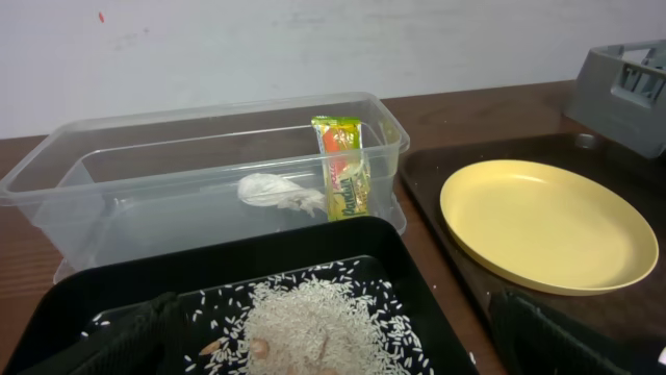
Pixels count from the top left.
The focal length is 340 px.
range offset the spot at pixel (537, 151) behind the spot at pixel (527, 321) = 36.7 centimetres
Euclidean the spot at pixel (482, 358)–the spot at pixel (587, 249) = 16.0 centimetres
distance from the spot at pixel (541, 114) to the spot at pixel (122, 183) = 59.1 centimetres
